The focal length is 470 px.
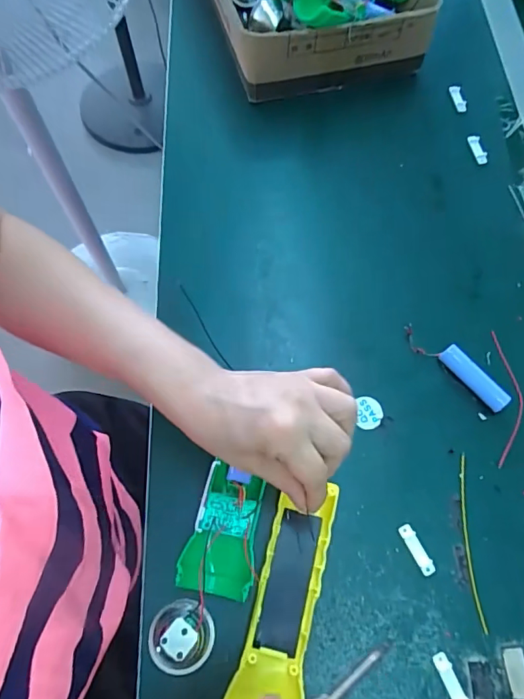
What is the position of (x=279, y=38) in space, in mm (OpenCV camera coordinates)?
(21, -310, 467)

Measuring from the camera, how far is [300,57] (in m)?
0.496

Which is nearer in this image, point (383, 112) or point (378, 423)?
point (378, 423)

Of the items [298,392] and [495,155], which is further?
[495,155]

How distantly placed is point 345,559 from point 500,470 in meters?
0.147

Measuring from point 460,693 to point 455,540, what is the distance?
97mm

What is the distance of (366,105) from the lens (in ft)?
1.741

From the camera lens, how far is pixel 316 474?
11.37 inches

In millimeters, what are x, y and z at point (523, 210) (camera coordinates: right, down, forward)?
(277, -145, 480)

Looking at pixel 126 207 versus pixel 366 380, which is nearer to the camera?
pixel 366 380

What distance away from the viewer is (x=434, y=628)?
0.339 meters

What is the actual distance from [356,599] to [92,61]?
1527 mm

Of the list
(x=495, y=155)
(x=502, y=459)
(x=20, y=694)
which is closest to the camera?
(x=20, y=694)

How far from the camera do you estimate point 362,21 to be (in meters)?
0.472

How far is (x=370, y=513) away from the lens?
1.203ft

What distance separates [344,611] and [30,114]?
0.802m

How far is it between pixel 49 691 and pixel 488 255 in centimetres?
47.8

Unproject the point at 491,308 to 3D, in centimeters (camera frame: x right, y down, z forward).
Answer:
(21.9, -3.8, 43.3)

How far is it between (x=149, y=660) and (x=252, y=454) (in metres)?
0.176

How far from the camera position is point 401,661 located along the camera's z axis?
33.2cm

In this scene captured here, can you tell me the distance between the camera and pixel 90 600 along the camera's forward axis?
11.69 inches

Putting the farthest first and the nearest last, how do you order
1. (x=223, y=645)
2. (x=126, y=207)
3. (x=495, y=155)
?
(x=126, y=207) > (x=495, y=155) > (x=223, y=645)

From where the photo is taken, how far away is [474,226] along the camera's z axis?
47.1cm
